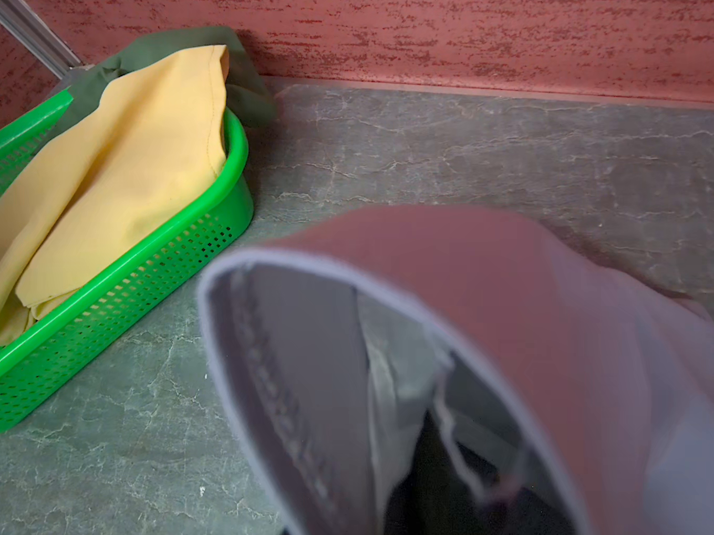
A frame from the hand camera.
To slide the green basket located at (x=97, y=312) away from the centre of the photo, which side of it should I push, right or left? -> right
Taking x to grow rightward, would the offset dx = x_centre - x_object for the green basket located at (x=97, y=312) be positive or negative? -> positive
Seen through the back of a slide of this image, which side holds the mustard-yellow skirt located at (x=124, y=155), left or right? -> right
